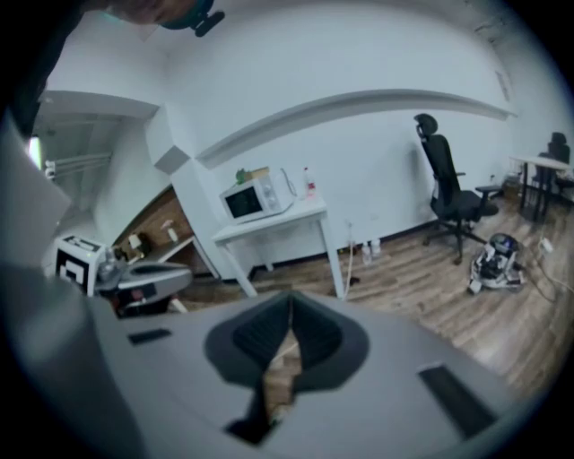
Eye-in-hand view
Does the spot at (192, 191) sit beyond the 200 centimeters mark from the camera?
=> No.
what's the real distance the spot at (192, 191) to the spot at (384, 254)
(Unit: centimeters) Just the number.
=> 205
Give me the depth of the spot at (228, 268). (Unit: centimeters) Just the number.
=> 147
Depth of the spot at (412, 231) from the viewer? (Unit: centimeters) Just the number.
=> 125
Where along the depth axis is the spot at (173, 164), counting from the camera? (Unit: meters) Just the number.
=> 1.03
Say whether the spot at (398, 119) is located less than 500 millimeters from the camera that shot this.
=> No.
